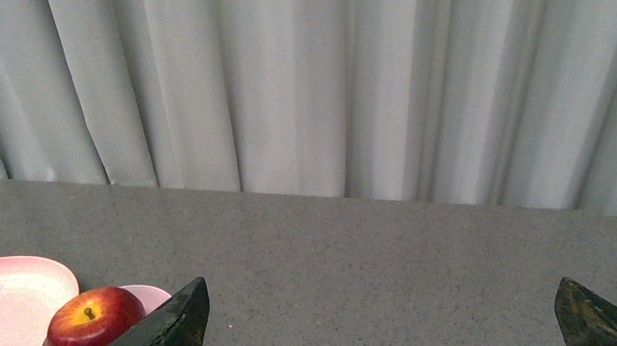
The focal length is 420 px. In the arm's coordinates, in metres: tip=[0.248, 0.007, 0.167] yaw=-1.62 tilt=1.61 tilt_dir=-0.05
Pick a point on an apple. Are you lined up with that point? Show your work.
Apple: pixel (90, 324)
Spot straight below the gripper: below the image
Error right in the image ≈ -0.221 m
Error up in the image ≈ 0.181 m
Image right, in the arm's axes = (cos(yaw), sin(yaw)) = (cos(-1.62), sin(-1.62)) = (-0.049, -0.999)
Image up, in the arm's axes = (-sin(yaw), cos(yaw)) = (0.999, -0.049)
Move = error right * image right + error up * image up = -0.221 * (-0.049, -0.999) + 0.181 * (0.999, -0.049) = (0.192, 0.212) m
New position = tip + move = (0.248, 0.007) + (0.192, 0.212) = (0.440, 0.219) m
Distance to move = sqrt(0.192^2 + 0.212^2) = 0.286 m
Lined up (within 0.02 m)? 0.286 >= 0.02, so no
